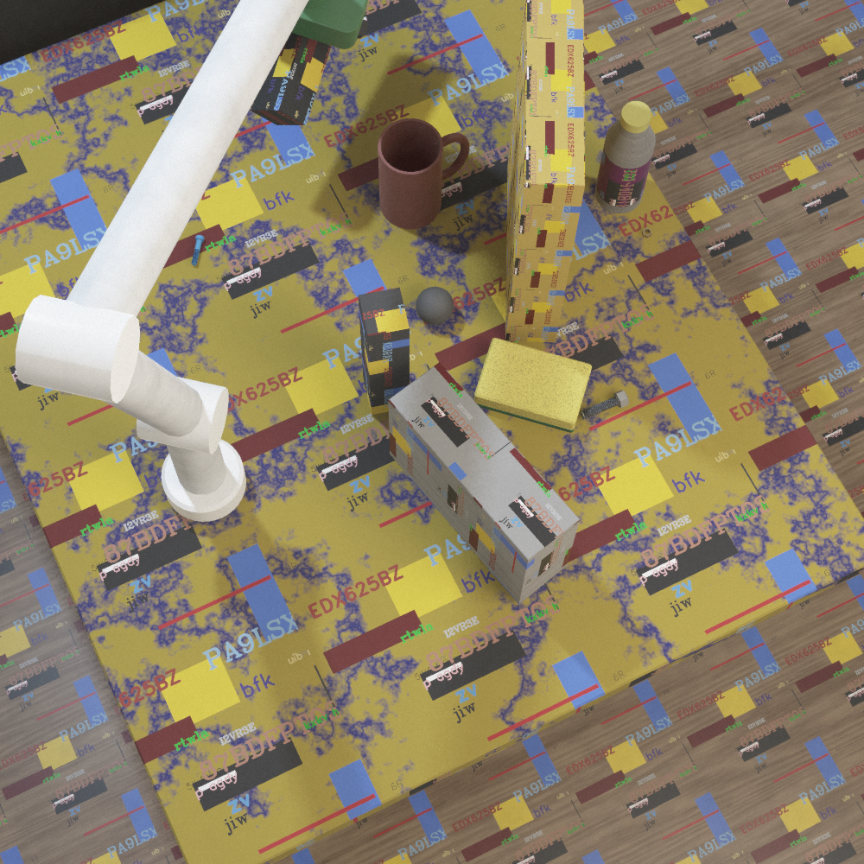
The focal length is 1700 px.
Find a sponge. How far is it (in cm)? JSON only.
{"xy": [532, 384], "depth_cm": 173.6}
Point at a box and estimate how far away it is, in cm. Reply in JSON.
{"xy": [384, 346], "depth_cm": 160.3}
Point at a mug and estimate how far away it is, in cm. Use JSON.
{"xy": [413, 154], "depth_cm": 181.0}
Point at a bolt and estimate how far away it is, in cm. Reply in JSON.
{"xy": [197, 249], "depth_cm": 181.2}
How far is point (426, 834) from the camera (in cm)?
228.0
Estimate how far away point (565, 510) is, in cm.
156.2
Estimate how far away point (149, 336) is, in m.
1.781
